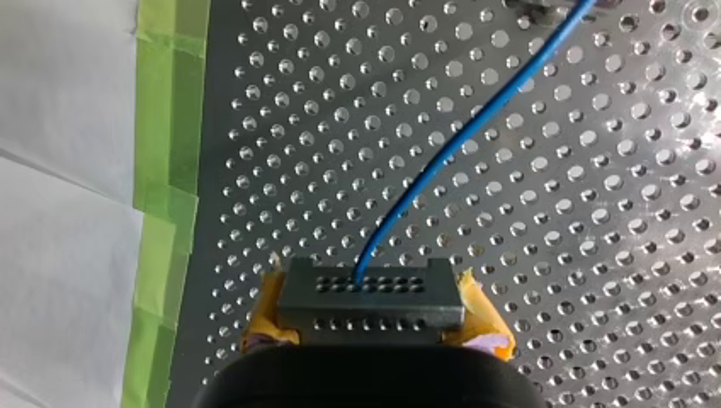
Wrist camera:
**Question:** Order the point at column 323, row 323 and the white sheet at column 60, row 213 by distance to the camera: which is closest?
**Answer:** the point at column 323, row 323

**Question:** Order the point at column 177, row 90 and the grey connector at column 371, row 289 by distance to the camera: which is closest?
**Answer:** the grey connector at column 371, row 289

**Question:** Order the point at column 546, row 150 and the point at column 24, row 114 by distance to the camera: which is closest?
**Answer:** the point at column 546, row 150

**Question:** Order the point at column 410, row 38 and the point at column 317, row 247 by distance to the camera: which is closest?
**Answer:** the point at column 410, row 38

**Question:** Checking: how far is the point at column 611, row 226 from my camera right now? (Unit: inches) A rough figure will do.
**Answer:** 11 inches

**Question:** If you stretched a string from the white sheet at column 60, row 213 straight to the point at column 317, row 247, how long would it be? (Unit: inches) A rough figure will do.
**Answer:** 8 inches

